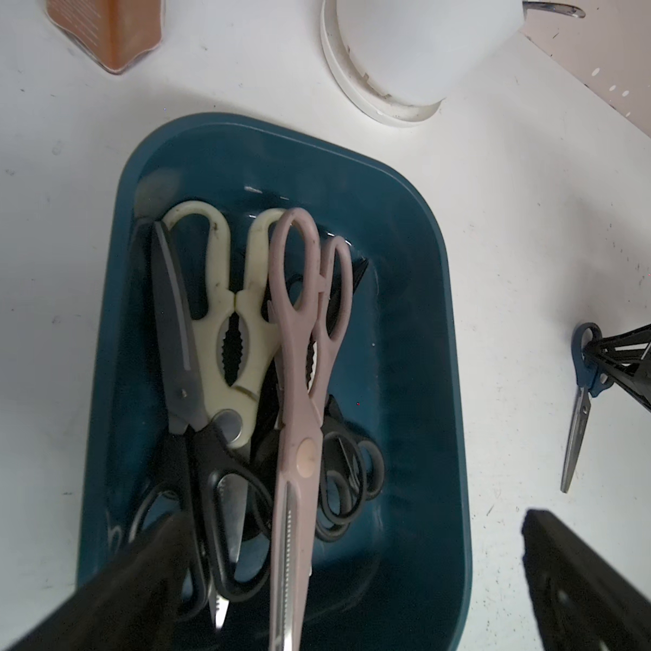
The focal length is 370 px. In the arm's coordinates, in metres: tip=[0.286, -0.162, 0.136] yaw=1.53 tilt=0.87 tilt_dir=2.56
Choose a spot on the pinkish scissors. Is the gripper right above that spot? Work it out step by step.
Pinkish scissors: at (300, 319)
Going straight down, the gripper lands at: (260, 477)
Error right in the image: about 0.013 m
Error up in the image: about 0.070 m
Image right, in the arm's axes = (cos(yaw), sin(yaw)) = (cos(1.53), sin(1.53)) = (0.041, 0.999)
Image up, in the arm's axes = (-sin(yaw), cos(yaw)) = (-0.999, 0.041)
Move = error right * image right + error up * image up = 0.013 * (0.041, 0.999) + 0.070 * (-0.999, 0.041) = (-0.069, 0.016) m
New position = tip + move = (0.286, -0.162) + (-0.069, 0.016) = (0.217, -0.146) m
Distance to move = sqrt((-0.069)^2 + 0.016^2) = 0.071 m
Lined up (within 0.02 m)? 0.071 >= 0.02, so no
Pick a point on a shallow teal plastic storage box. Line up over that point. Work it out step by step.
Shallow teal plastic storage box: at (390, 581)
Going straight down, the gripper lands at: (260, 477)
Error right in the image: about 0.085 m
Error up in the image: about -0.062 m
Image right, in the arm's axes = (cos(yaw), sin(yaw)) = (cos(1.53), sin(1.53)) = (0.041, 0.999)
Image up, in the arm's axes = (-sin(yaw), cos(yaw)) = (-0.999, 0.041)
Move = error right * image right + error up * image up = 0.085 * (0.041, 0.999) + (-0.062) * (-0.999, 0.041) = (0.065, 0.082) m
New position = tip + move = (0.286, -0.162) + (0.065, 0.082) = (0.351, -0.080) m
Distance to move = sqrt(0.065^2 + 0.082^2) = 0.105 m
Already lined up (within 0.02 m)? 0.105 >= 0.02, so no
